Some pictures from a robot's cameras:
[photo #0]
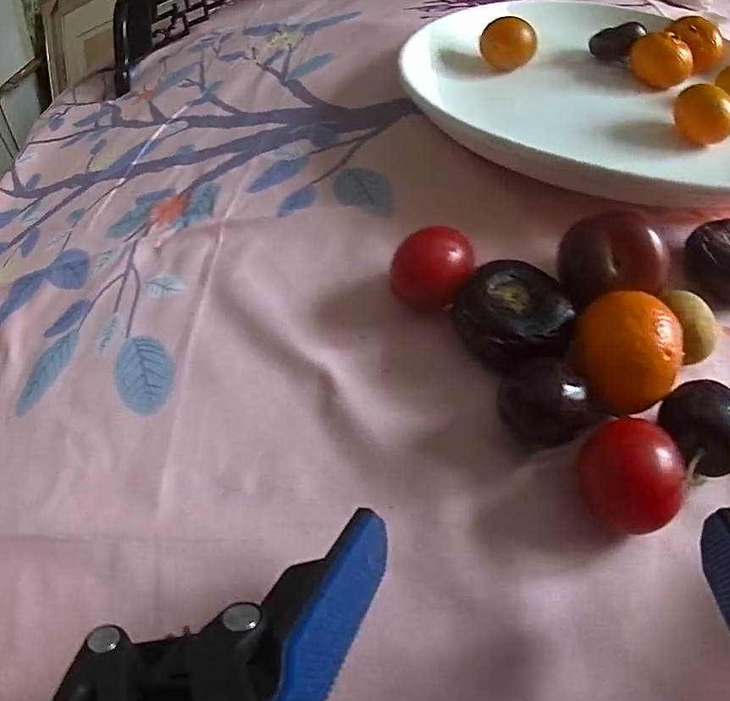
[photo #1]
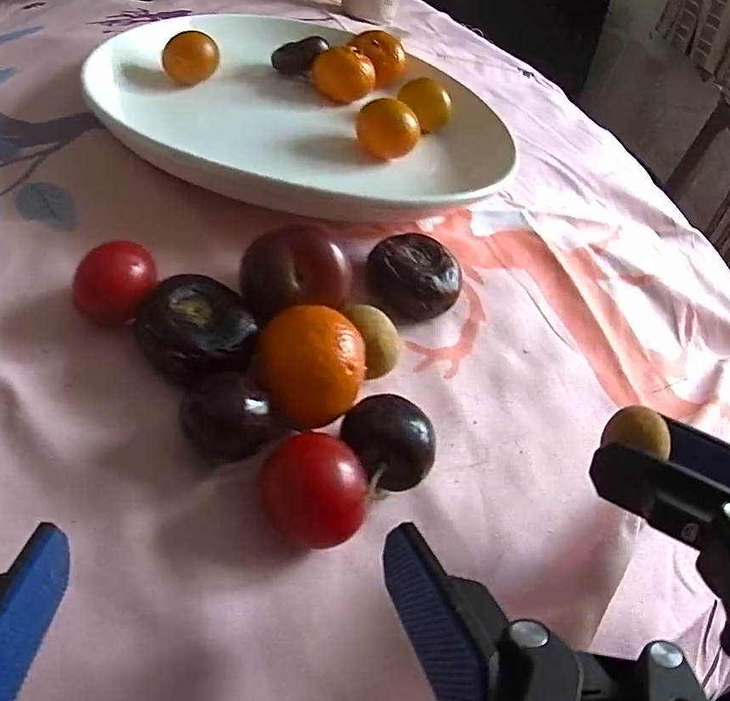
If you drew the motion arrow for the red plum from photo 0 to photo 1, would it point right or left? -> left
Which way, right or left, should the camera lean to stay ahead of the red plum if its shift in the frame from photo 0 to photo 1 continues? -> left
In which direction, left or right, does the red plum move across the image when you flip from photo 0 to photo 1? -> left
